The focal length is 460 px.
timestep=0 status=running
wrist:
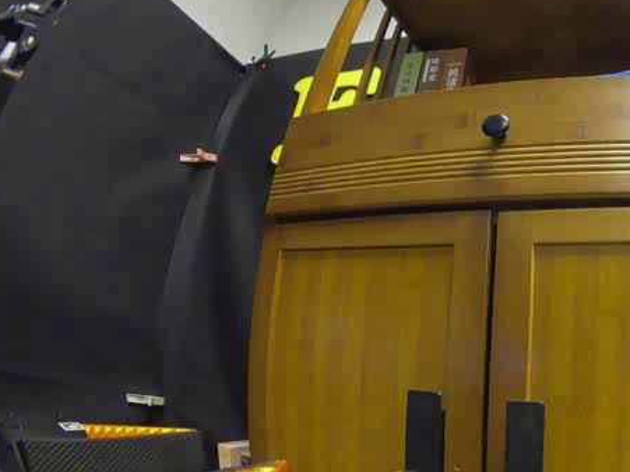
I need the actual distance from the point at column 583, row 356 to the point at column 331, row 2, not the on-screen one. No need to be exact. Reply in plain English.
~2024 mm
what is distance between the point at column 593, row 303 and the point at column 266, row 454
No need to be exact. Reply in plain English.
They're about 391 mm apart.
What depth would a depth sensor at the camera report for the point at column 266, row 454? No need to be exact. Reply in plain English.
Its depth is about 453 mm.
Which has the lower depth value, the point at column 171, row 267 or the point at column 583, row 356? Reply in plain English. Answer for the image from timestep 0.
That would be the point at column 583, row 356.
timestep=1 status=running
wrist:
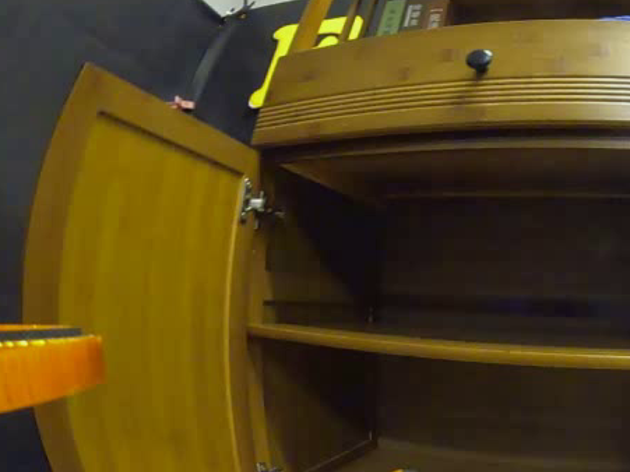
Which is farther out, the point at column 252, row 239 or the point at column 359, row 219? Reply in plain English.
Looks like the point at column 359, row 219.
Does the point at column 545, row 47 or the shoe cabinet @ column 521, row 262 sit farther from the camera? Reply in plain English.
the shoe cabinet @ column 521, row 262
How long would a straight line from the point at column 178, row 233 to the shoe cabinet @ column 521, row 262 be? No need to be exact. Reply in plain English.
approx 555 mm
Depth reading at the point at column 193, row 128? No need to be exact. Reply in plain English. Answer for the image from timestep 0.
1218 mm from the camera.
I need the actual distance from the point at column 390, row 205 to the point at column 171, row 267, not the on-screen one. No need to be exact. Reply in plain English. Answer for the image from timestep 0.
It's about 812 mm.
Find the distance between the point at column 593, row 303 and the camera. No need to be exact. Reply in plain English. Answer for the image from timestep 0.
Close to 294 mm.
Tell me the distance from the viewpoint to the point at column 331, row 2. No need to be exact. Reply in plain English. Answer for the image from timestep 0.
The camera is 1823 mm from the point at column 331, row 2.
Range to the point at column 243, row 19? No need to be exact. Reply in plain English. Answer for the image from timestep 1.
Somewhere near 1268 mm.
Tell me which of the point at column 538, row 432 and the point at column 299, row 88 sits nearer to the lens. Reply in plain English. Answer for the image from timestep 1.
I'd say the point at column 299, row 88.
